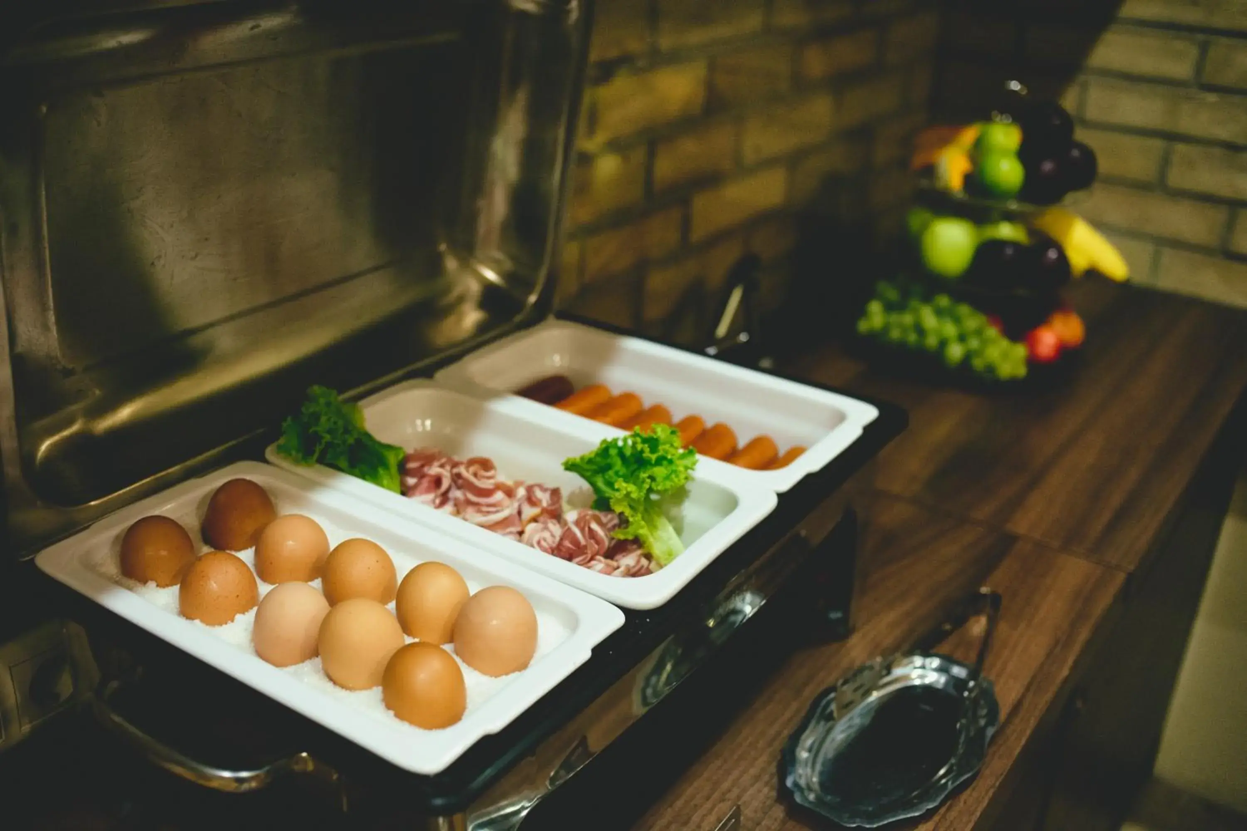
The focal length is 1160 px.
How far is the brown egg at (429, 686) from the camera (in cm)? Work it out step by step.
Edge pixels: (424, 642), (424, 729)
Actual size ≈ 5.2 cm
Apparent size = 729 - 642 = 87 px
Distance = focal length * actual size / apparent size = 1160 * 5.2 / 87 = 69.3 cm
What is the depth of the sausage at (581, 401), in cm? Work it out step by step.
Edge pixels: (556, 407), (612, 394)
Actual size ≈ 5.6 cm
Apparent size = sqrt((612 - 556)^2 + (407 - 394)^2) = 57 px
Distance = focal length * actual size / apparent size = 1160 * 5.6 / 57 = 114.0 cm
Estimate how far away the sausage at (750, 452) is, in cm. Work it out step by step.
Edge pixels: (730, 456), (778, 456)
Actual size ≈ 4.4 cm
Apparent size = 778 - 730 = 48 px
Distance = focal length * actual size / apparent size = 1160 * 4.4 / 48 = 106.3 cm
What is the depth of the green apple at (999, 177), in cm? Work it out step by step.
Edge pixels: (973, 174), (1025, 174)
Actual size ≈ 7.0 cm
Apparent size = 1025 - 973 = 52 px
Distance = focal length * actual size / apparent size = 1160 * 7.0 / 52 = 156.2 cm
